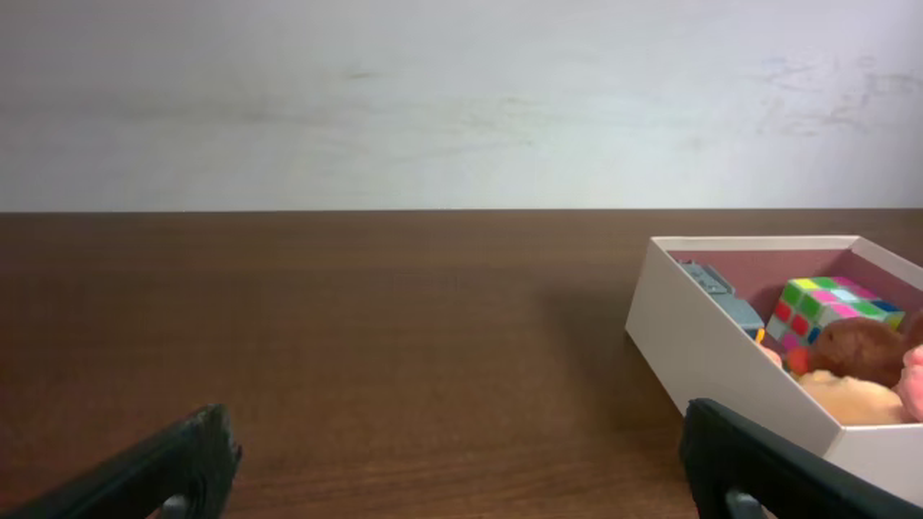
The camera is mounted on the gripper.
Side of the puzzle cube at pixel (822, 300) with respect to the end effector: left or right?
right
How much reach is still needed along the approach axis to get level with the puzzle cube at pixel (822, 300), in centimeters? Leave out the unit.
24.9
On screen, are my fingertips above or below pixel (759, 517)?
above
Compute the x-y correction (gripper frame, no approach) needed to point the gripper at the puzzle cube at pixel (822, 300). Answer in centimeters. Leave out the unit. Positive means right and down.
(28.7, 11.9)
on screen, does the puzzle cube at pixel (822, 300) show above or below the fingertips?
above
